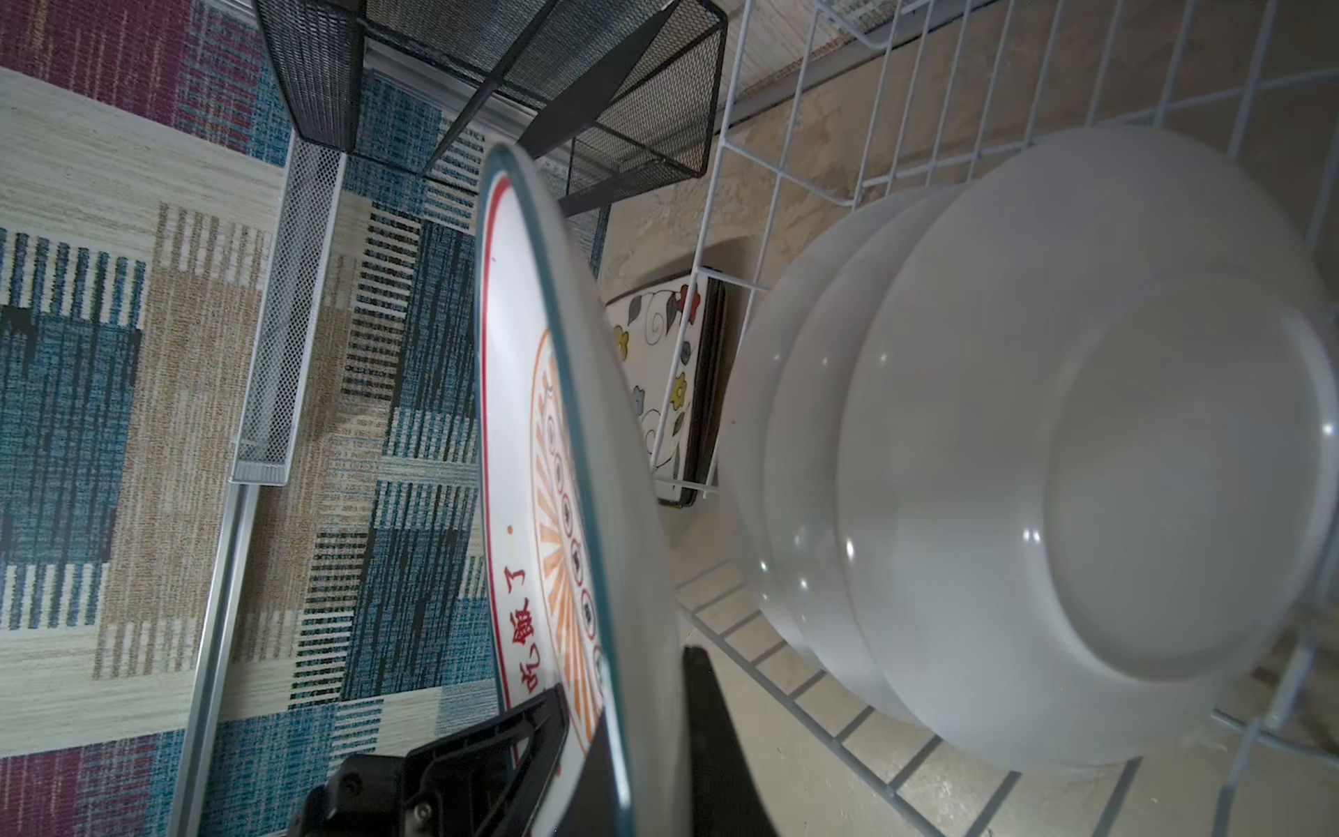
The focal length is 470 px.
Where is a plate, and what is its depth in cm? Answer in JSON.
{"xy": [1085, 451], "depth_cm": 13.0}
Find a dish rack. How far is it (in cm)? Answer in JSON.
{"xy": [904, 33], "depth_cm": 34.6}
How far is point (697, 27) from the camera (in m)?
0.404
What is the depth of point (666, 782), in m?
0.062
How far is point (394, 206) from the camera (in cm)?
63.9
